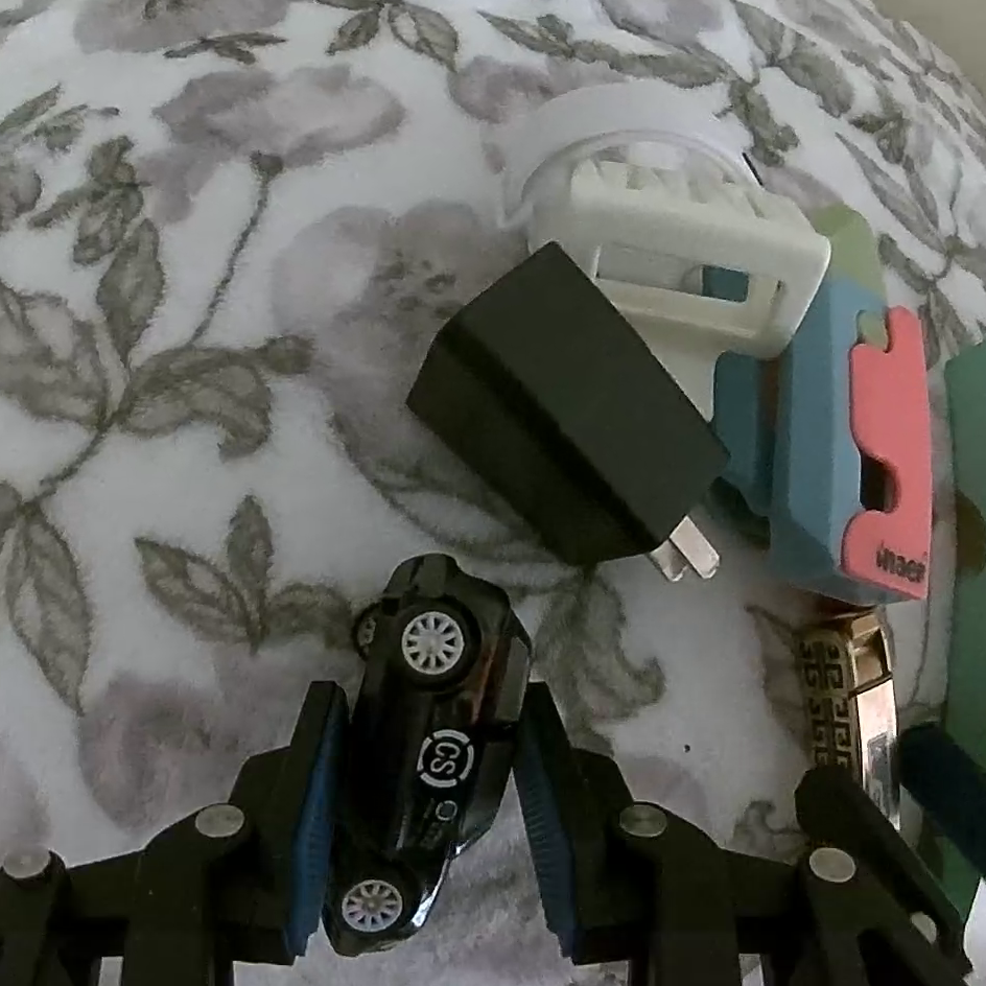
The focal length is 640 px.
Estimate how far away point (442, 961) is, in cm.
11.6
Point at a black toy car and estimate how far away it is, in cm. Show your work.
Position in the image: (445, 642)
Edges: (343, 749), (510, 767)
Span in the image = √((510 - 343)² + (767 - 749)²) = 168 px
True span ≈ 2.8 cm
Depth = focal length × true span / span in the image = 640 × 2.8 / 168 = 10.7 cm
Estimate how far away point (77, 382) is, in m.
0.126
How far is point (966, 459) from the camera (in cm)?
14.6
